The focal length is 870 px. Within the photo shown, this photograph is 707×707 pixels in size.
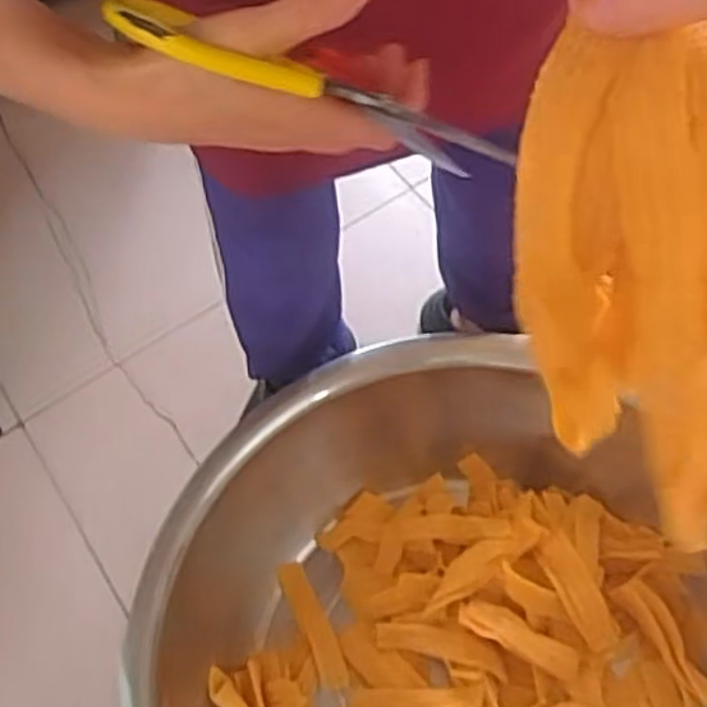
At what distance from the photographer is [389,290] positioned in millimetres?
1156

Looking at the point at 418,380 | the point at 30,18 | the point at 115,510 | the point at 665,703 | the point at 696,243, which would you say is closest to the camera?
the point at 696,243

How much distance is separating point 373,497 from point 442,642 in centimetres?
17.0

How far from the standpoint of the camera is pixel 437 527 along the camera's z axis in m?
0.94

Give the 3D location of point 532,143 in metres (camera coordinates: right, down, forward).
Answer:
(0.069, -0.081, 0.336)

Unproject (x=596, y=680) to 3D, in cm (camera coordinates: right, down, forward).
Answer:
(23.9, 32.2, 89.1)

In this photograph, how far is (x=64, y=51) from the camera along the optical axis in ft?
1.19

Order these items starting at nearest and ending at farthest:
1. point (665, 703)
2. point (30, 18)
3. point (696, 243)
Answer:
point (696, 243)
point (30, 18)
point (665, 703)

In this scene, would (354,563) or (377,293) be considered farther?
(377,293)

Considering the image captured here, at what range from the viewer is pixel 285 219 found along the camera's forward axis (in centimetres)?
75.4

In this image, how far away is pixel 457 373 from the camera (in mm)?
1126

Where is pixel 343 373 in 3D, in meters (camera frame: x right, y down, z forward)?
(-0.011, 0.019, 0.866)

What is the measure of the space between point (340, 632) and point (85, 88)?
0.70m

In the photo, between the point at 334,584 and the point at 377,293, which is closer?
the point at 334,584

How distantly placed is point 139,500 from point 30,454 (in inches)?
5.91

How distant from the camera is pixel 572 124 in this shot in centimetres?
32.3

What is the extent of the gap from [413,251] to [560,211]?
0.84m

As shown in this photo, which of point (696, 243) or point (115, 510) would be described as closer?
point (696, 243)

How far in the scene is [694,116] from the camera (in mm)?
298

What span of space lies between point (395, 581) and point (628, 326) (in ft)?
2.17

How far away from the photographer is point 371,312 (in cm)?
114.3

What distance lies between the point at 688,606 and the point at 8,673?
0.71 m

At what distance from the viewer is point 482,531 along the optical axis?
3.022 feet
